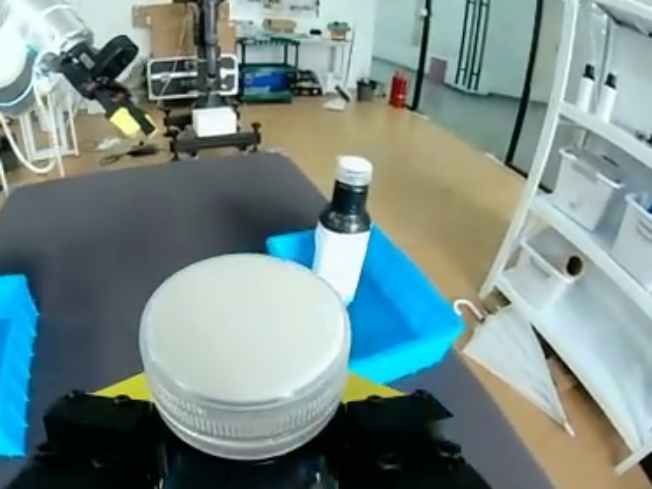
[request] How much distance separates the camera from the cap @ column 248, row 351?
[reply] 0.2 ft
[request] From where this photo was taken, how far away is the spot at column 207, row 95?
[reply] 8.0 ft
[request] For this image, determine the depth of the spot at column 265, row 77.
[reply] 12.7 ft
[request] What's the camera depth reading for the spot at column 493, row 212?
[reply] 8.3 ft
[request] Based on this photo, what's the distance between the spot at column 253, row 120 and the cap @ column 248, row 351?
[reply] 11.8 ft
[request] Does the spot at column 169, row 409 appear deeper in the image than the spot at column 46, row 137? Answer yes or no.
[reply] No
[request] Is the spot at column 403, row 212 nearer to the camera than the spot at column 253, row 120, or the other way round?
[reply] The spot at column 403, row 212
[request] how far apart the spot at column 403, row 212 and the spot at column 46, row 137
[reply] 9.8 ft
